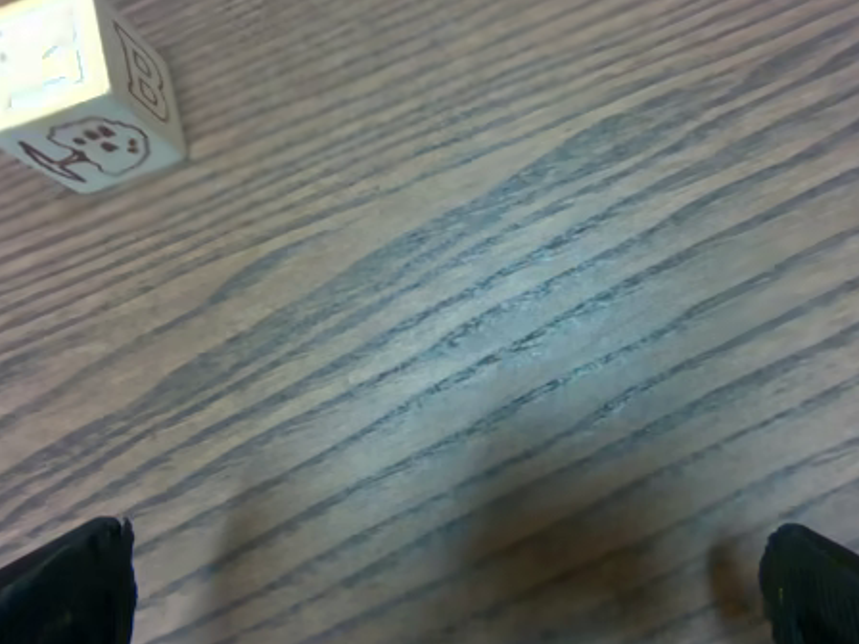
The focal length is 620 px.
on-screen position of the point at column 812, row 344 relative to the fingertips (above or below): above
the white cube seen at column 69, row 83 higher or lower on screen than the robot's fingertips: higher
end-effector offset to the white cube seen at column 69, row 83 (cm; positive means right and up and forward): -8, +6, +6
